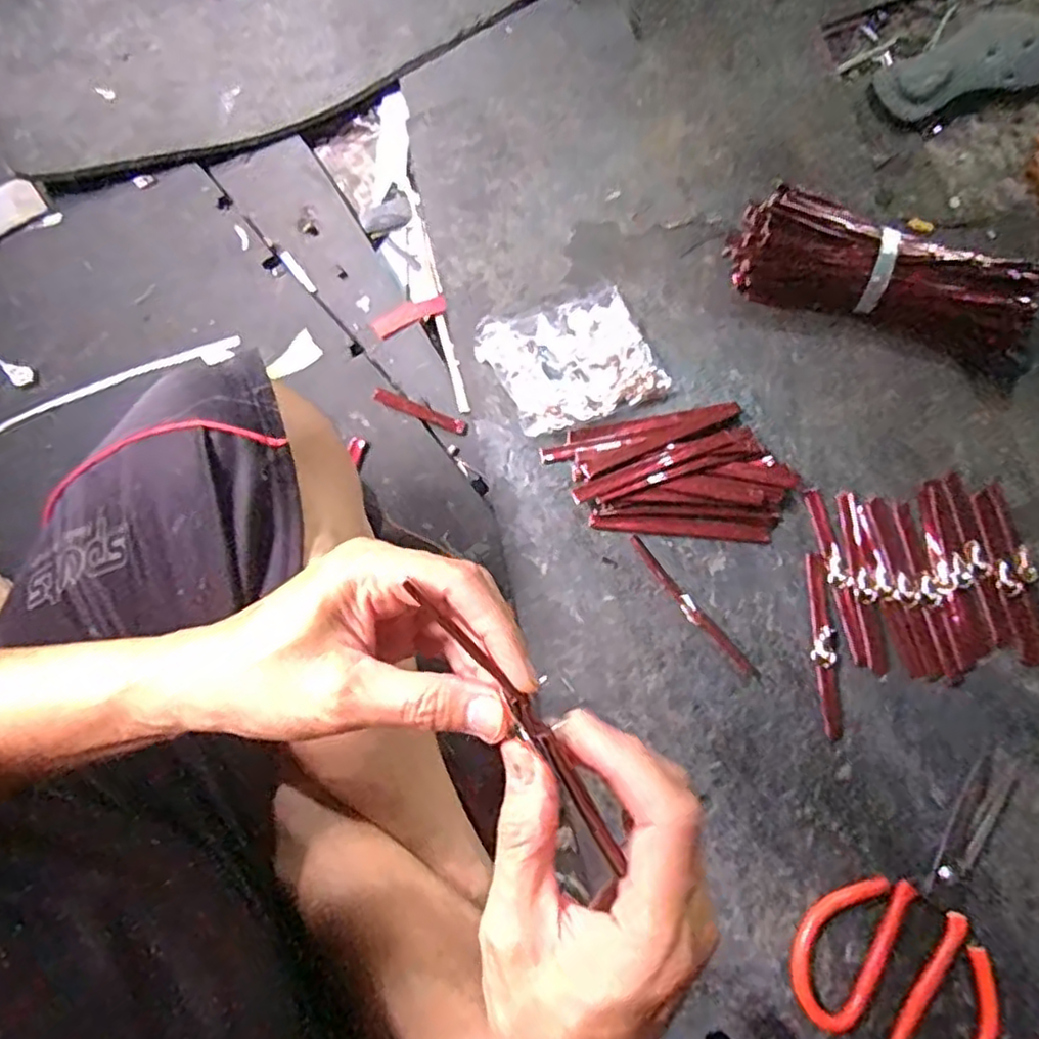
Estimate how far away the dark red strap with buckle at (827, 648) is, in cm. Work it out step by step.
Endpoints: (817, 552), (830, 741)
True size ≈ 14.7 cm
Size in pixels = √((830 − 817)² + (741 − 552)²) = 189 px
Focal length ≈ 710 px
Depth = focal length × true size ÷ size in pixels = 710 × 14.7 ÷ 189 = 55.2 cm
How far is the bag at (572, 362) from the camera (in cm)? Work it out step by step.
Endpoints: (477, 327), (671, 391)
True size ≈ 18.1 cm
Size in pixels = √((671 − 477)² + (391 − 327)²) = 204 px
Depth = focal length × true size ÷ size in pixels = 710 × 18.1 ÷ 204 = 63.0 cm
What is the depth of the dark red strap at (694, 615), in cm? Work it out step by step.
Endpoints: (630, 541), (754, 678)
True size ≈ 14.7 cm
Size in pixels = √((754 − 630)² + (678 − 541)²) = 185 px
Depth = focal length × true size ÷ size in pixels = 710 × 14.7 ÷ 185 = 56.4 cm
